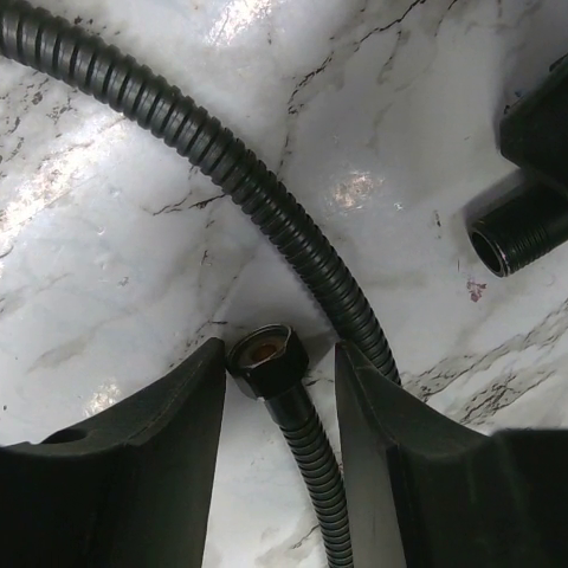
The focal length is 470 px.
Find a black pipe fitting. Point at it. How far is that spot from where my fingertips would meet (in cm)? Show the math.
Where the fingertips would meet: at (280, 348), depth: about 14.9 cm
Black pipe fitting: at (527, 227), depth: about 14.1 cm
Forward = object depth - fingertip depth = 14.1 - 14.9 = -0.8 cm
Right of the fingertips: about 7.6 cm
Down from the fingertips: about -3.8 cm
Total distance = sqrt(forward^2 + right^2 + down^2) = sqrt((-0.8)^2 + 7.6^2 + (-3.8)^2) = 8.5 cm
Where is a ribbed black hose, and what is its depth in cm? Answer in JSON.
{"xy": [21, 32], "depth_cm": 10.5}
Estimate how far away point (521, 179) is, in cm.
15.1
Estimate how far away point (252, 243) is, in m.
0.143
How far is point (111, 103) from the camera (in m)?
0.115
